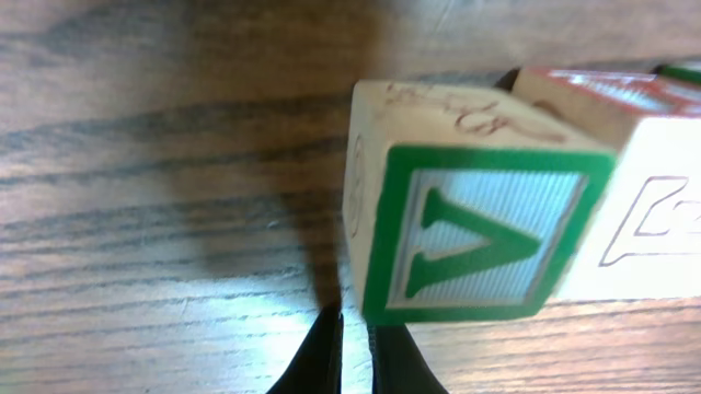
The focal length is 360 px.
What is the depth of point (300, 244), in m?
0.081
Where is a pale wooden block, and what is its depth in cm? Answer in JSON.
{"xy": [478, 175], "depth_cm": 4.1}
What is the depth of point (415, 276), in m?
0.048
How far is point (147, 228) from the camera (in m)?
0.075
